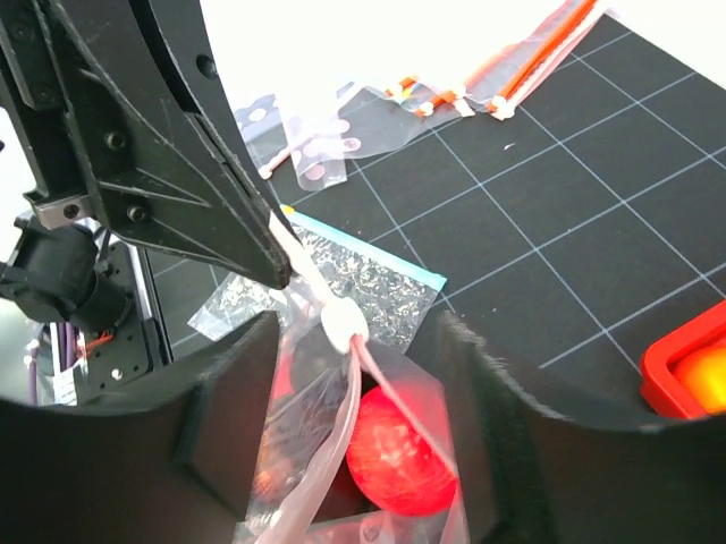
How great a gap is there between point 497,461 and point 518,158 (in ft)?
1.61

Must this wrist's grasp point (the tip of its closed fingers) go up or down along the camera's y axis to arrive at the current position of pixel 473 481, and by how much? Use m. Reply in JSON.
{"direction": "down", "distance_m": 0.030}

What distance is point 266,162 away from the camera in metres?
0.59

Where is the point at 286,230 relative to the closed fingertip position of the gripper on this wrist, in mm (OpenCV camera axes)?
(-25, -32, 7)

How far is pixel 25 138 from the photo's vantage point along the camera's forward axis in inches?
6.14

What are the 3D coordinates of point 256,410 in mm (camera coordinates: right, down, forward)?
(-29, 37, 119)

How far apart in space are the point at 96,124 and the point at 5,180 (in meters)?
0.67

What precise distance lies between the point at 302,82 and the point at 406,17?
0.616ft

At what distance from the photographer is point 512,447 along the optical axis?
7.6 centimetres

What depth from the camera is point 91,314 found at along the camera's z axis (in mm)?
471

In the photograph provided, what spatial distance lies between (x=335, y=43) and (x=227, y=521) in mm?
707

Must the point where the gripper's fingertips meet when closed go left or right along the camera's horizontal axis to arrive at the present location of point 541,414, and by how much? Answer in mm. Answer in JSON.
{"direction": "right", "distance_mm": 29}

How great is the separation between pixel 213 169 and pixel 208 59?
44 millimetres

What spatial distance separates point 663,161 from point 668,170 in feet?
0.04

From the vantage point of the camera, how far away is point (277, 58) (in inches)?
27.16

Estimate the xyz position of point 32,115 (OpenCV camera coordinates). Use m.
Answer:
(-0.117, -0.055, 0.155)

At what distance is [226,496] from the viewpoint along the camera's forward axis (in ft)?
0.31

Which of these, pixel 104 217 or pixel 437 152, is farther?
pixel 437 152

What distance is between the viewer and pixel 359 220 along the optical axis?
0.52m

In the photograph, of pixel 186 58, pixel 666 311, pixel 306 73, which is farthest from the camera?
pixel 306 73

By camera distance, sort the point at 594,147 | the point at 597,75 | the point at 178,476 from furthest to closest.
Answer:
the point at 597,75 > the point at 594,147 > the point at 178,476

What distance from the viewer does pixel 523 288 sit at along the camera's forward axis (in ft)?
1.45

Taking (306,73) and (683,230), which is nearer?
(683,230)

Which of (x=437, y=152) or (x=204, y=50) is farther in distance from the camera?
(x=437, y=152)

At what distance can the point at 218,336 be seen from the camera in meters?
0.49

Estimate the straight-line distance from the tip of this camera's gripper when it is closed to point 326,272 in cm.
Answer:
35.1

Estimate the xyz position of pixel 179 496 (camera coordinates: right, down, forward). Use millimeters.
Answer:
(-30, 37, 72)
